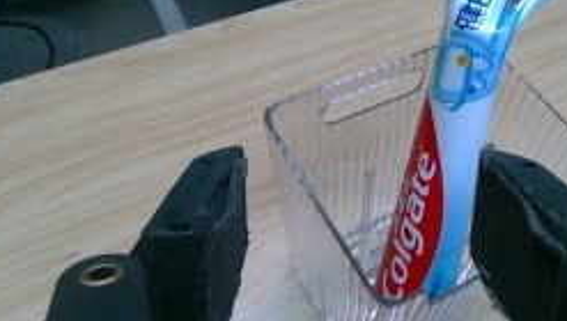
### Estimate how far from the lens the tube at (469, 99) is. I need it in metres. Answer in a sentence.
Looking through the camera, the tube at (469, 99) is about 0.185 m away.

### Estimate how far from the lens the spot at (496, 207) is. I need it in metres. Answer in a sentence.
Looking through the camera, the spot at (496, 207) is about 0.090 m away.

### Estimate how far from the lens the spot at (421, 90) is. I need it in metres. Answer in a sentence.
Looking through the camera, the spot at (421, 90) is about 0.233 m away.

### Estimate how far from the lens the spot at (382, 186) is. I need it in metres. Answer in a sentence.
Looking through the camera, the spot at (382, 186) is about 0.271 m away.

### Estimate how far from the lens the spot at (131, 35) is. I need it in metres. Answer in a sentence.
Looking through the camera, the spot at (131, 35) is about 1.455 m away.

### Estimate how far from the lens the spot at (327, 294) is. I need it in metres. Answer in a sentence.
Looking through the camera, the spot at (327, 294) is about 0.217 m away.

